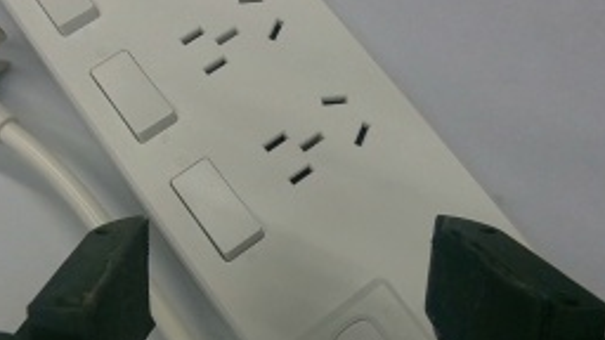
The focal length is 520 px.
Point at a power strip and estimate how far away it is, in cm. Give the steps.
Pixel: (294, 173)
Edges: (144, 206), (361, 46)
Span in the image = √((361 - 144)² + (206 - 46)²) = 270 px
True span ≈ 8.5 cm
Distance from the camera = focal length × true span / span in the image = 520 × 8.5 / 270 = 16.4 cm
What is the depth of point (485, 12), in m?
0.20
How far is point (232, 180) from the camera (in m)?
0.15
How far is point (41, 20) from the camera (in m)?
0.16
